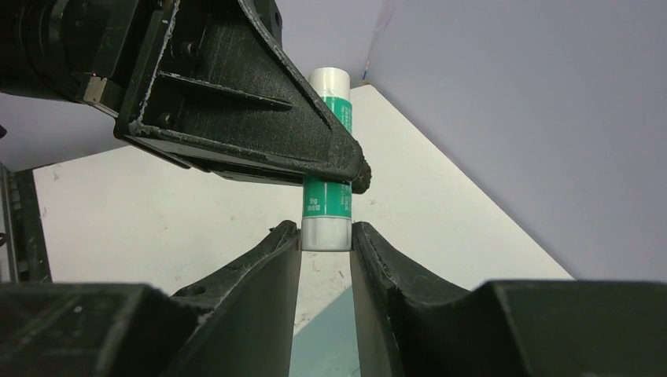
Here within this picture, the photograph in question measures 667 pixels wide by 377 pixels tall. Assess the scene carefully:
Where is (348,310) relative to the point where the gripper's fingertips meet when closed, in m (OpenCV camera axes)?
(0.028, 0.155, 0.330)

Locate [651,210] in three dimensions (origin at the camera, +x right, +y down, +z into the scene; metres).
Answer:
(0.439, 0.031, 0.461)

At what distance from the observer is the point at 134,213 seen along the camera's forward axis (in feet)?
1.720

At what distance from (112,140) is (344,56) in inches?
20.36

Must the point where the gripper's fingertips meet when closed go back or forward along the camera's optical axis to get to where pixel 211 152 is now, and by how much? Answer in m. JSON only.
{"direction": "back", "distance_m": 0.028}

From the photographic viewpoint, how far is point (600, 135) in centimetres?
48.2

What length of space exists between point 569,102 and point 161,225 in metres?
0.640

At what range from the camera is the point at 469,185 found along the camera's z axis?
0.685 metres

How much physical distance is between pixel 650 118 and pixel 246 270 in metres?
0.559

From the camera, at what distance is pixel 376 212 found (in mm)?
602

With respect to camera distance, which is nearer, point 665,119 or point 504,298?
point 504,298

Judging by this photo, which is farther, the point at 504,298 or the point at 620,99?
the point at 620,99

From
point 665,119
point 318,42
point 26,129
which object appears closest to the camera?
point 665,119

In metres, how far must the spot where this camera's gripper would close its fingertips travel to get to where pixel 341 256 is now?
0.396

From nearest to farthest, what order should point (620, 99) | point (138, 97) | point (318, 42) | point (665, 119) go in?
point (138, 97)
point (665, 119)
point (620, 99)
point (318, 42)

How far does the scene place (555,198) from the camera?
0.568 m

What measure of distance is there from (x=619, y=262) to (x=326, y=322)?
0.458 m

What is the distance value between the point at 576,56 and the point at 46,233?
791 millimetres

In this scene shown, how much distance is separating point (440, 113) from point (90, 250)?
66.3cm

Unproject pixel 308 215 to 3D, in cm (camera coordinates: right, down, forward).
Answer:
(-0.8, 1.0, 12.4)

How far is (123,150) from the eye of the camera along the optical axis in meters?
0.601

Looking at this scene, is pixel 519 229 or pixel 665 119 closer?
pixel 665 119

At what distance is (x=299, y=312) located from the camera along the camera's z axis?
46.8 centimetres

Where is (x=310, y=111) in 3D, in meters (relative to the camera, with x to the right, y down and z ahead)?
(-0.008, -0.028, 0.125)

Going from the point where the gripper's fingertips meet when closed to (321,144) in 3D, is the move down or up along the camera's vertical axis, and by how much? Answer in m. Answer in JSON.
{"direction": "up", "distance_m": 0.034}

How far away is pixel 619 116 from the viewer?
17.96 inches

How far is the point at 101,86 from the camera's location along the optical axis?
0.114 metres
